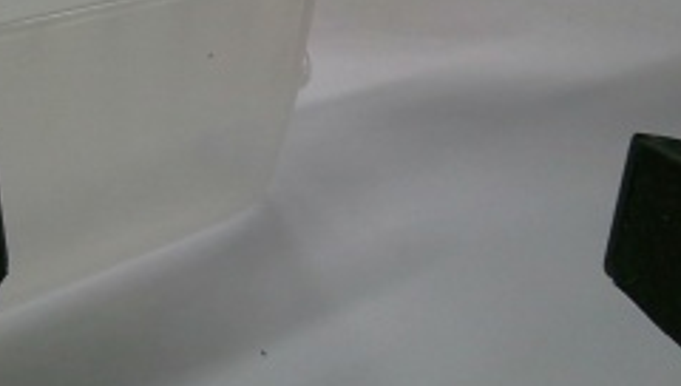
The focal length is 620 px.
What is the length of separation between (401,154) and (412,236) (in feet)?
0.13

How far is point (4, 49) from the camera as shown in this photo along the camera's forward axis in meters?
0.10

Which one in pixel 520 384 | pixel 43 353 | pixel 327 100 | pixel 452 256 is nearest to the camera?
pixel 43 353

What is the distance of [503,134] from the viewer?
0.818ft

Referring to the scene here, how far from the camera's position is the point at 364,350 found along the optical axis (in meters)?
0.17

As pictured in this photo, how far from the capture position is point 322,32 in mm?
278

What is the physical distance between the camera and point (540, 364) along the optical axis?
18.1cm

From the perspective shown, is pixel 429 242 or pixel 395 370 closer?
pixel 395 370

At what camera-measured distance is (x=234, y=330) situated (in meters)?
0.17

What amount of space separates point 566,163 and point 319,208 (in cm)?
10.0

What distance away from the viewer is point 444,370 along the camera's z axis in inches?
6.81

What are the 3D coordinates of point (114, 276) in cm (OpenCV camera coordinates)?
(-6.4, 2.4, 17.1)

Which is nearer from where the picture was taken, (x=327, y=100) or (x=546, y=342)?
(x=546, y=342)

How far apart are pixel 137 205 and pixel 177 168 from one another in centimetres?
1.5

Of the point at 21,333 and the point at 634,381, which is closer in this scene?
the point at 21,333

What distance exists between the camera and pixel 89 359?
0.503ft

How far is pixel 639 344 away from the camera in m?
0.19

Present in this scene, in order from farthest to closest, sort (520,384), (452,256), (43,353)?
(452,256) → (520,384) → (43,353)

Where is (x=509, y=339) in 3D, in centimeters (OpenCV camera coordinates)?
(4.6, 4.0, 18.5)

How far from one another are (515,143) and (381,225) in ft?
0.24

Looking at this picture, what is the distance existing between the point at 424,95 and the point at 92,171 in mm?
157

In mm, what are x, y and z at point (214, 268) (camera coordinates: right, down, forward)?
(-37, 22, 180)
